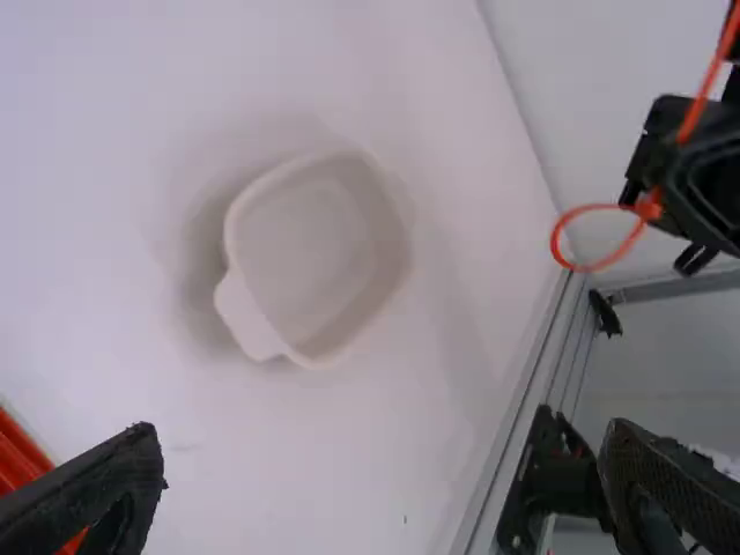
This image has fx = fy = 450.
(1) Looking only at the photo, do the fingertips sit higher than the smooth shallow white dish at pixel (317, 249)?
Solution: Nope
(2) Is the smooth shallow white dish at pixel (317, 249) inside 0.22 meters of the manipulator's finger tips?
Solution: Nope
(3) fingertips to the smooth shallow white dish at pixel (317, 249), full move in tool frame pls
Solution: Left by 0.055 meters, down by 0.074 meters and forward by 0.294 meters
